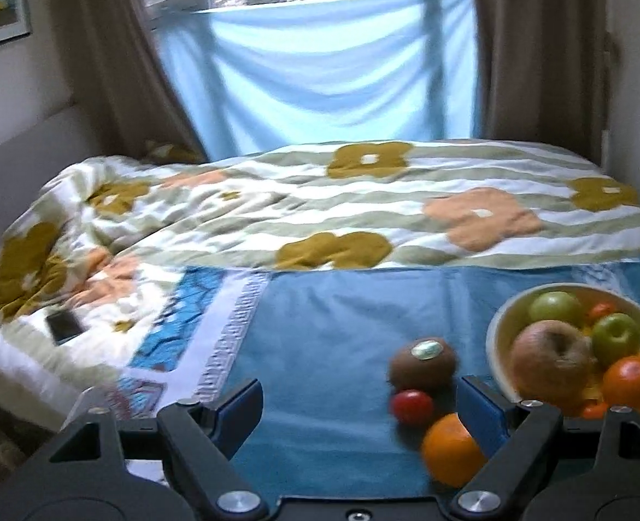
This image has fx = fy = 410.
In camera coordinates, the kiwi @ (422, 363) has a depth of 331 mm.
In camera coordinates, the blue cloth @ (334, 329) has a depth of 434 mm.
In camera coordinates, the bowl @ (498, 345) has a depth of 336 mm.
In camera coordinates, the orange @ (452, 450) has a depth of 250 mm.
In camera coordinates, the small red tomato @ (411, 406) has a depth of 310 mm.
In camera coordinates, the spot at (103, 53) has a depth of 1450 mm.
